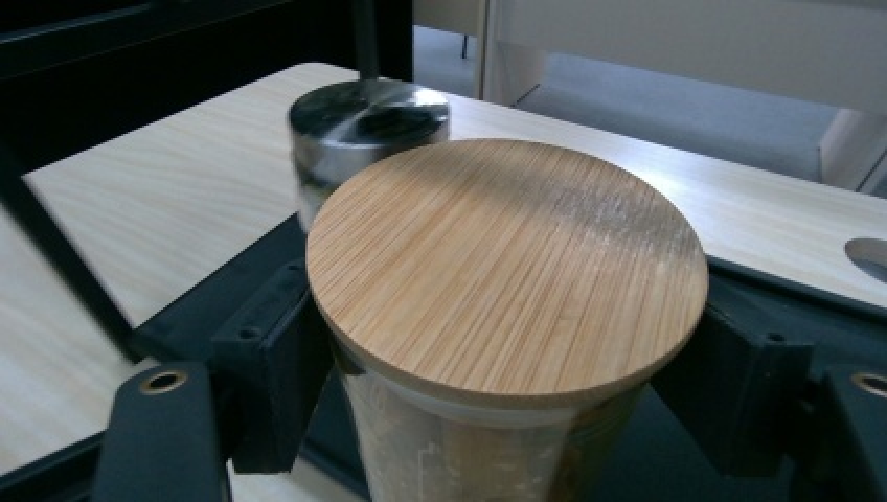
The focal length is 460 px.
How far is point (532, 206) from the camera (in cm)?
8.5
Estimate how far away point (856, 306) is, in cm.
26.8
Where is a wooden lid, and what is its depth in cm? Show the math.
Position in the image: (509, 272)
Edge pixels: (308, 274), (706, 274)
Span in pixels = 706 - 308 = 398 px
Real span ≈ 6.2 cm
Depth = focal length · real span / span in pixels = 460 · 6.2 / 398 = 7.2 cm
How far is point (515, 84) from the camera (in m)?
2.074
